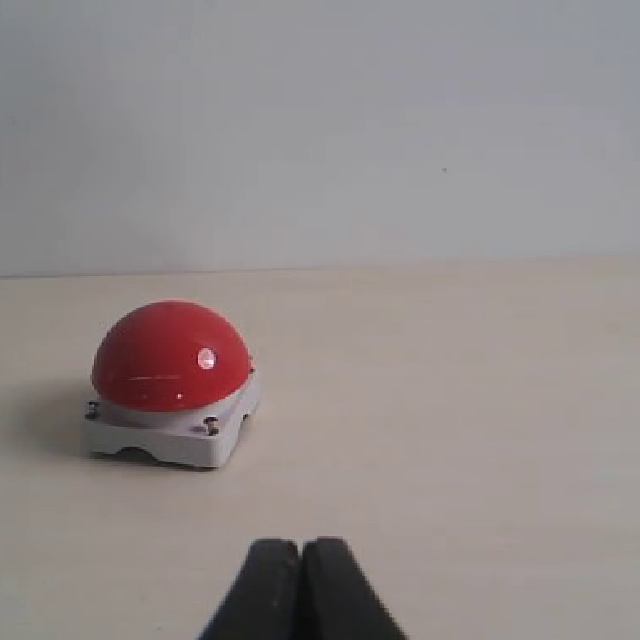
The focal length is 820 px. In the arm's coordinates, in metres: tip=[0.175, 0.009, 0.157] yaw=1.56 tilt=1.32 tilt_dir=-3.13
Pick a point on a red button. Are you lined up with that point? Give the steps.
Red button: at (173, 356)
Going straight down, the gripper lands: below the picture
Gap right in the picture ~ -0.074 m
Gap up in the picture ~ 0.290 m
Picture right, in the arm's axes = (cos(yaw), sin(yaw)) = (cos(1.56), sin(1.56)) = (0.011, 1.000)
Picture up, in the arm's axes = (-sin(yaw), cos(yaw)) = (-1.000, 0.011)
Move = gap right * picture right + gap up * picture up = -0.074 * (0.011, 1.000) + 0.290 * (-1.000, 0.011) = (-0.291, -0.071) m
New position = tip + move = (0.175, 0.009) + (-0.291, -0.071) = (-0.116, -0.062) m
Distance to move = sqrt((-0.291)**2 + (-0.071)**2) = 0.300 m
Lined up (within 0.02 m)? 0.300 >= 0.02, so no
